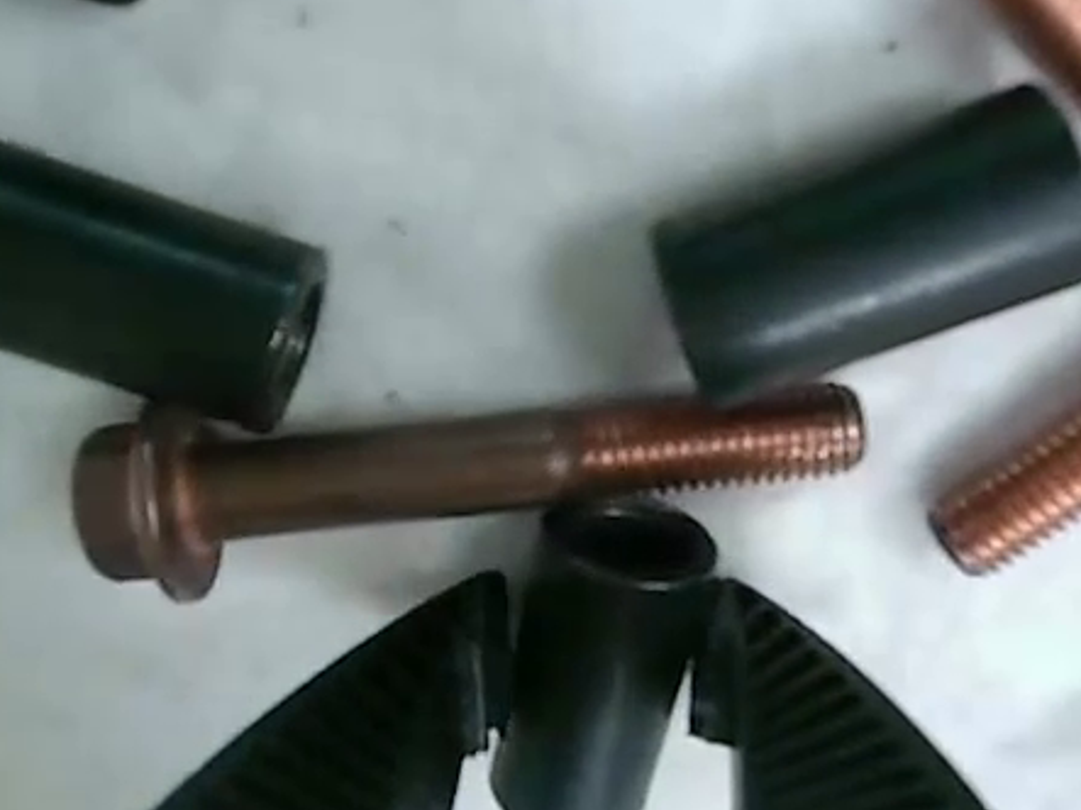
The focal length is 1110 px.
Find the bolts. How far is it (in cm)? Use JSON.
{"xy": [467, 472], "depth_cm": 11.5}
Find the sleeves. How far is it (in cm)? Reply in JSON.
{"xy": [879, 242], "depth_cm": 9.9}
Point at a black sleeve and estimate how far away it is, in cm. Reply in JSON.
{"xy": [603, 664], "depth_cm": 11.5}
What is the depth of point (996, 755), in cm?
13.4
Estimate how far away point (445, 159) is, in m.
0.108
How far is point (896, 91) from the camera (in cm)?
10.4
